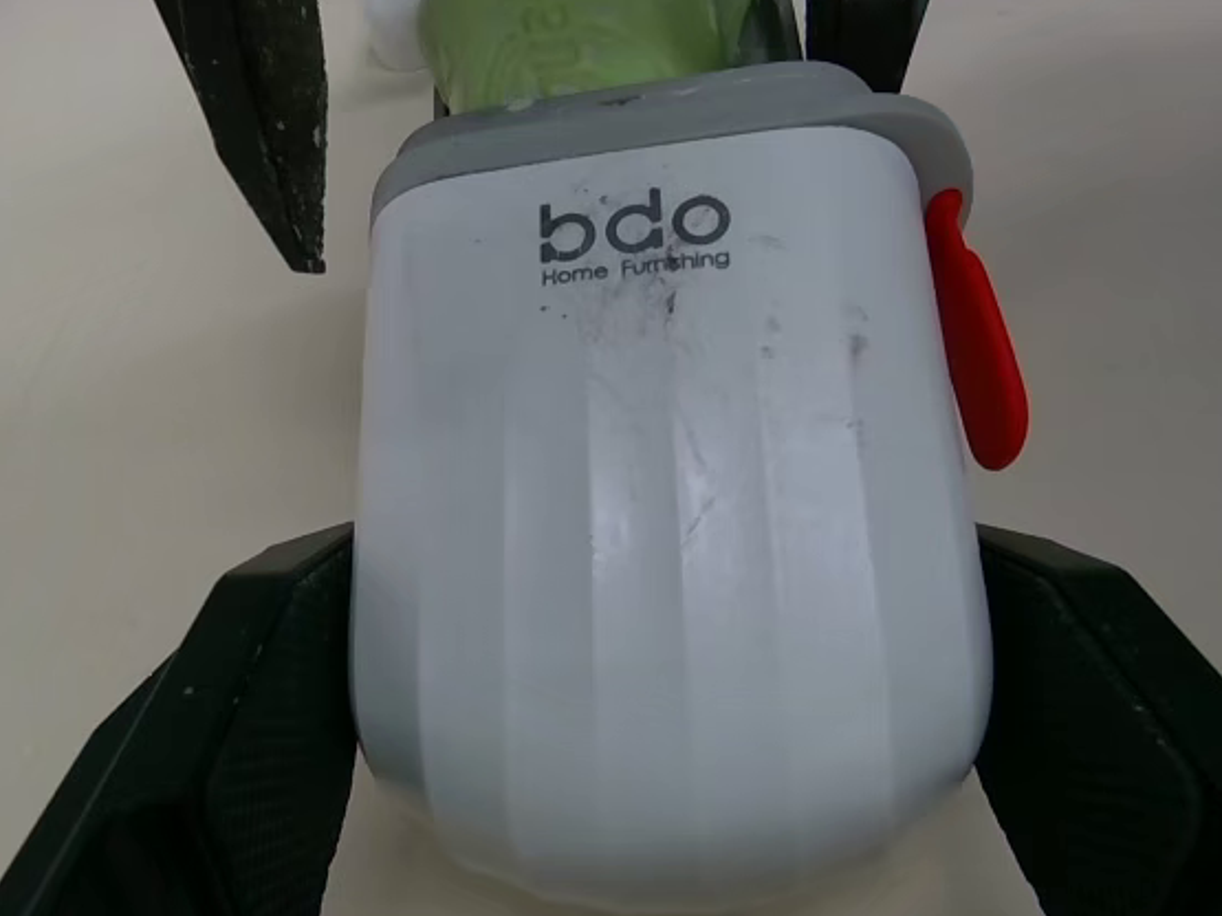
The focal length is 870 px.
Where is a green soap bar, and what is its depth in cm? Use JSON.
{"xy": [509, 36], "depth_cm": 10.7}
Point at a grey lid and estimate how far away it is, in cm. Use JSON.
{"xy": [778, 93], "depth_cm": 9.0}
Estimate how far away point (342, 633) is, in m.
0.09
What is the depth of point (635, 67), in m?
0.10
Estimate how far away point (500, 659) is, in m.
0.08
